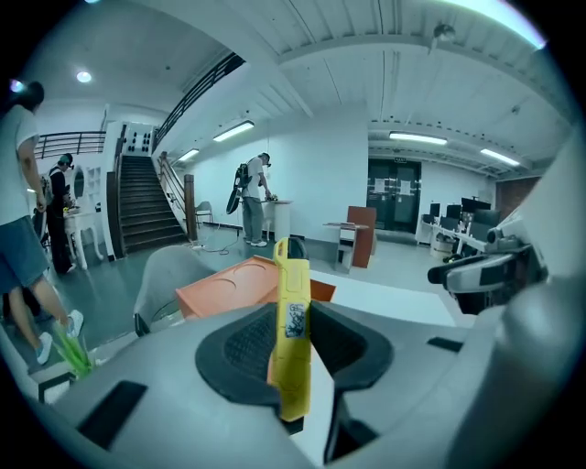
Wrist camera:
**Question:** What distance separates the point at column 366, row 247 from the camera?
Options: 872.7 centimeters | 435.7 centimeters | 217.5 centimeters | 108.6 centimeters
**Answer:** 217.5 centimeters

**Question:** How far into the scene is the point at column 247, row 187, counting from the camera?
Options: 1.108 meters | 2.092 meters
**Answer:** 2.092 meters

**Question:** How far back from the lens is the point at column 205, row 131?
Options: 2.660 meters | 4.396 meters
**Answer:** 2.660 meters

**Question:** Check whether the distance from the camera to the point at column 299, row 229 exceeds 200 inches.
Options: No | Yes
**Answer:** No

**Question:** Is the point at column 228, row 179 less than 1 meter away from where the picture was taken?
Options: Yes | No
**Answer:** No

